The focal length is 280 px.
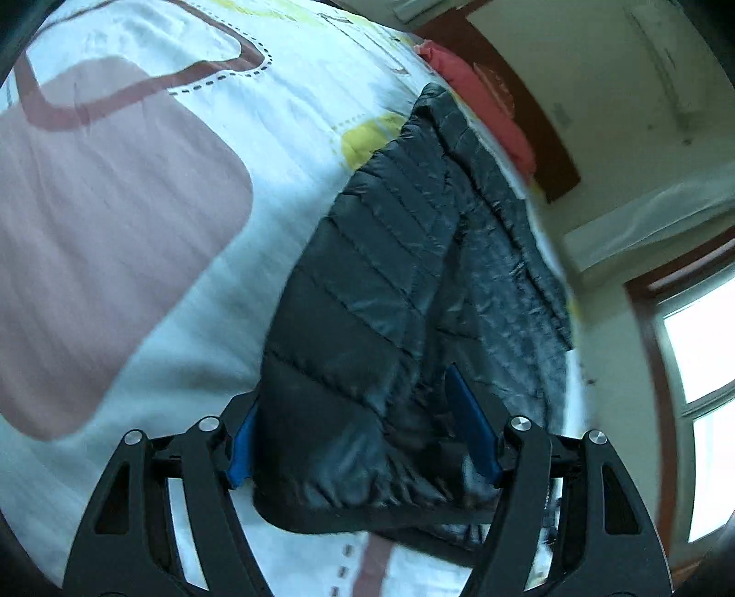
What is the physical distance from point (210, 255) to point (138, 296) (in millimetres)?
39

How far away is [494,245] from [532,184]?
1.59 meters

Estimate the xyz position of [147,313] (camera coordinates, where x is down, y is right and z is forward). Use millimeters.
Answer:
(6, -86, 88)

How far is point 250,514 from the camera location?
0.279 feet

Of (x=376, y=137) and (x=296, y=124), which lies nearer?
(x=296, y=124)

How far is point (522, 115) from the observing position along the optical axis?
1.40 m

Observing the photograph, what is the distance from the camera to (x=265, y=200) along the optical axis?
0.479 ft

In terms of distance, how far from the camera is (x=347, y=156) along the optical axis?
21.3 cm

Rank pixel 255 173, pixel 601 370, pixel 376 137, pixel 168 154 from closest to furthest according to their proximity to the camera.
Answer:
pixel 168 154, pixel 255 173, pixel 376 137, pixel 601 370

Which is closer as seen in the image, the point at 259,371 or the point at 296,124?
the point at 259,371

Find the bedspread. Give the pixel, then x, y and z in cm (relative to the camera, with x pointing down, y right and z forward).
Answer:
(137,193), at (-4.9, -10.7, 9.5)

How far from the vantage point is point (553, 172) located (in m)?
1.58

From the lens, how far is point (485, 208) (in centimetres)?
37.5

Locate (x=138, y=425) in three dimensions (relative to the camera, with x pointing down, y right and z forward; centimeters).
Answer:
(4.7, -8.3, 7.2)

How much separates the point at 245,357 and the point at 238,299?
0.03 meters

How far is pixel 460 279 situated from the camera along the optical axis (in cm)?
22.8

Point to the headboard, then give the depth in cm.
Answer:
[528,115], 138.4 cm

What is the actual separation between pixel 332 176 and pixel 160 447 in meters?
0.19

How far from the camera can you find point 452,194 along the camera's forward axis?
0.29 metres
